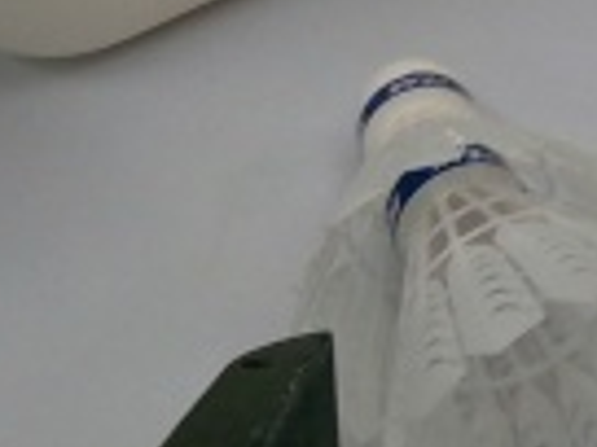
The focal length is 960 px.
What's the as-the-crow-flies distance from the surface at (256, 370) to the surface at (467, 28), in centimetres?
Estimated: 16.5 centimetres.
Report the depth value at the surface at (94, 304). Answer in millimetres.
I'd say 203 millimetres.
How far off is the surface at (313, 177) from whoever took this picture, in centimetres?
21.5 centimetres.
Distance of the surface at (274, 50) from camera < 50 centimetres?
yes
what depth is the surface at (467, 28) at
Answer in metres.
Looks like 0.239 metres.
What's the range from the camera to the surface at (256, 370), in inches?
It's 3.7 inches away.
